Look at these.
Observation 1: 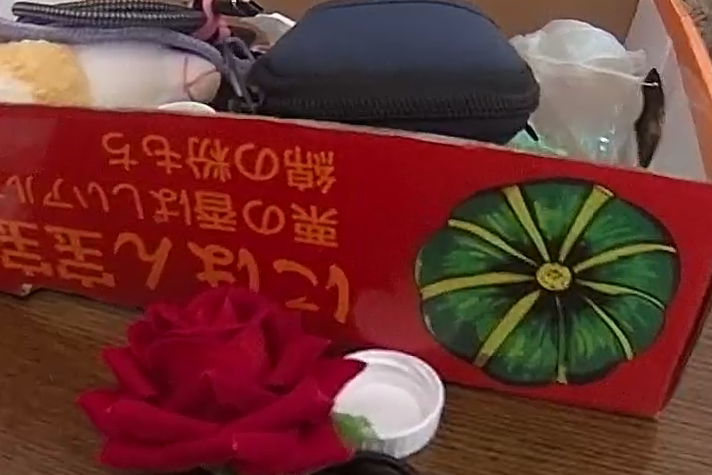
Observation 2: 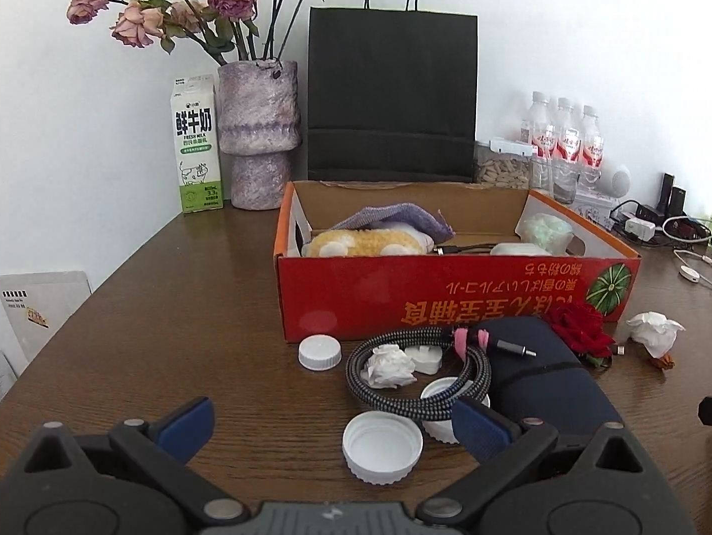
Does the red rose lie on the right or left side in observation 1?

Left.

